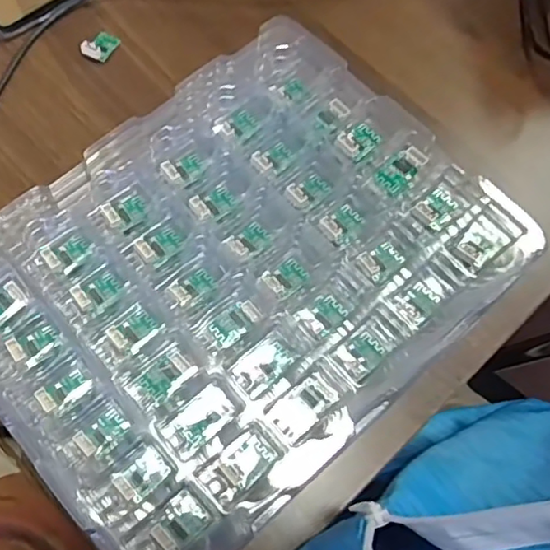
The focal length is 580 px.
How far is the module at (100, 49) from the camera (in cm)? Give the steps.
Endpoints: (109, 33), (87, 60)
True span: about 2.5 cm
Apparent span = sqrt((109 - 87)^2 + (60 - 33)^2) = 35 px
Distance = focal length * true span / apparent span = 580 * 2.5 / 35 = 41.4 cm
